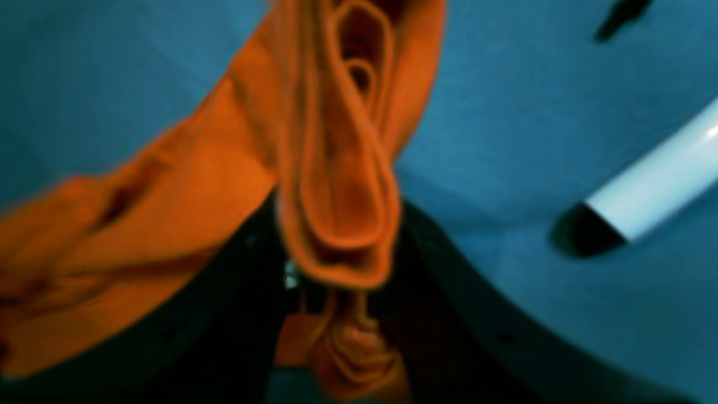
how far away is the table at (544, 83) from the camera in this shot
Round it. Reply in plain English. 14 centimetres, roughly.
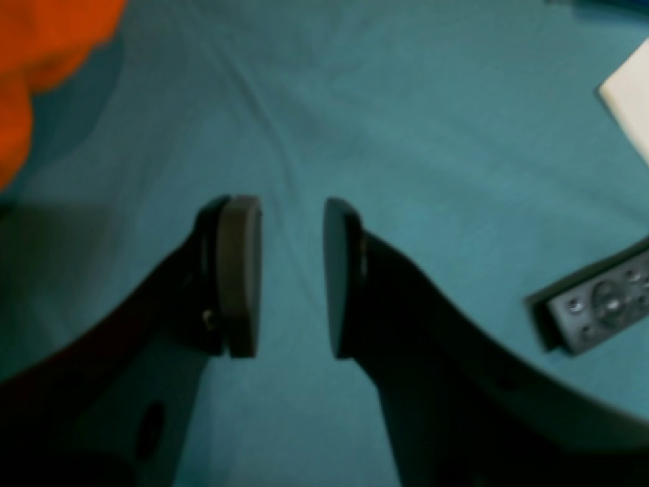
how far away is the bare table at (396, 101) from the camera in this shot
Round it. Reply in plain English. 23 centimetres, roughly.
